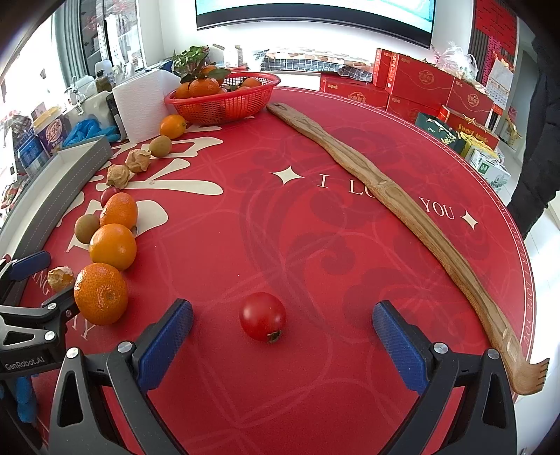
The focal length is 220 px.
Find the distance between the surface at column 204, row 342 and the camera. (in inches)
4.0
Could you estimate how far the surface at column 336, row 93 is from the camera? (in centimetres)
105.2
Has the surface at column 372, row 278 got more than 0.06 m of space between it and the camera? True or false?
true
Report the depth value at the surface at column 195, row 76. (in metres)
0.230
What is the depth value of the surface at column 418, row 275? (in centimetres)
12.6
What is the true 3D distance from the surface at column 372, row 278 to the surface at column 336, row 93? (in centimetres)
132.1
